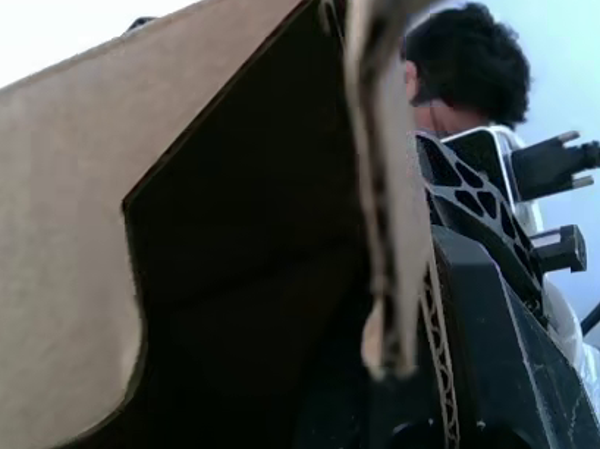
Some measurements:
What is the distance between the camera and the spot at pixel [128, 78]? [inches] 2.4 inches
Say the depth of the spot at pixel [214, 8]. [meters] 0.062 meters
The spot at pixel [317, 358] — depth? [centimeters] 6.9 centimeters
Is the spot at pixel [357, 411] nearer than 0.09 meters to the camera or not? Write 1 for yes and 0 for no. 1
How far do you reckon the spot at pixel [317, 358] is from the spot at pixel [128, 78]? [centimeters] 3.8 centimeters
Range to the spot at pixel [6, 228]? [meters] 0.067 meters
